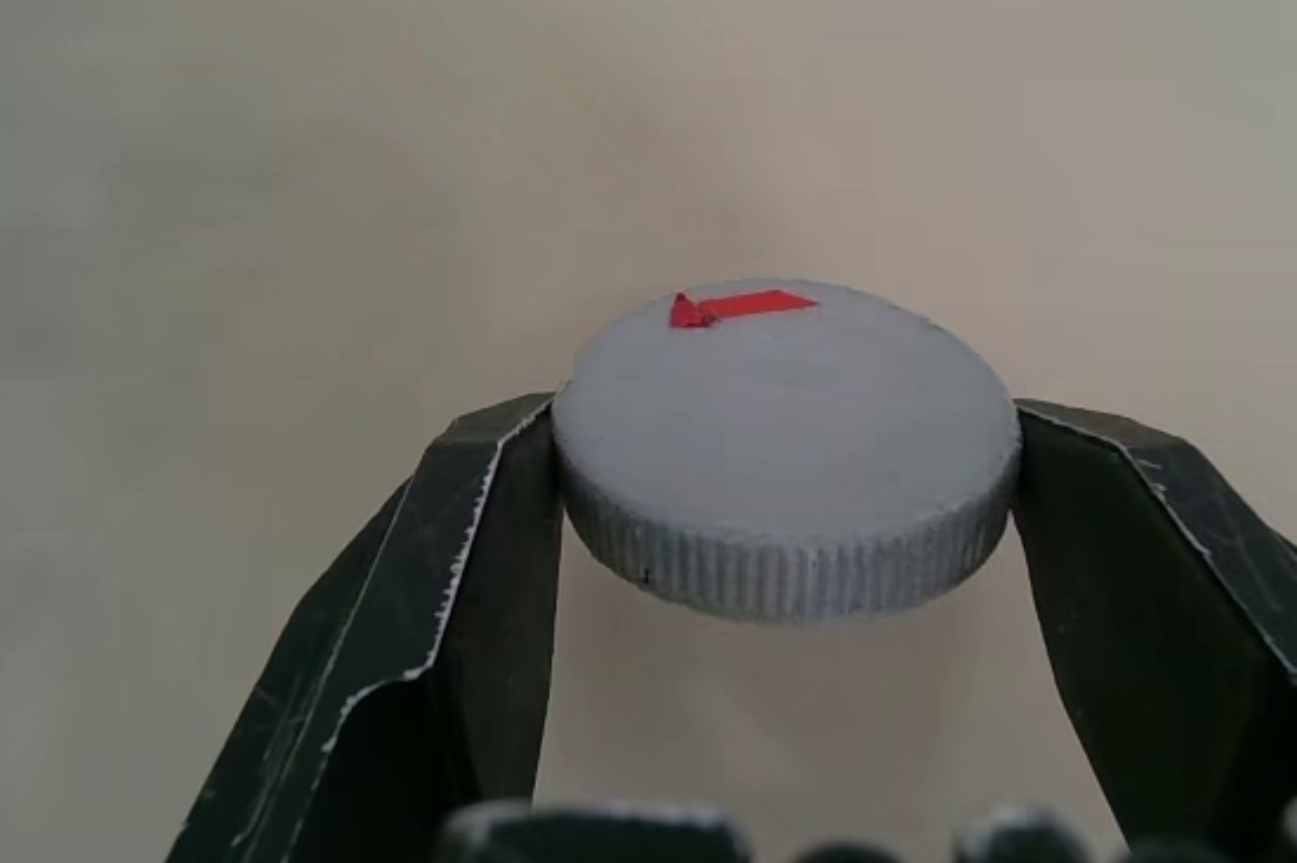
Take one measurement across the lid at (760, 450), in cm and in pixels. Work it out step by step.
Actual span ≈ 4.3 cm
Edges: (560, 450), (1019, 450)
Span in pixels = 1019 - 560 = 459 px
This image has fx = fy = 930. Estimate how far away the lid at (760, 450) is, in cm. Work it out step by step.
Distance from the camera = focal length · actual span / span in pixels = 930 · 4.3 / 459 = 8.7 cm
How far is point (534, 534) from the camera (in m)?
0.084
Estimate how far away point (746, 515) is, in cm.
7.7
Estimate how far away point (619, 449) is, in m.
0.086
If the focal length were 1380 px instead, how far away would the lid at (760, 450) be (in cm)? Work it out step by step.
Distance from the camera = focal length · actual span / span in pixels = 1380 · 4.3 / 459 = 12.9 cm
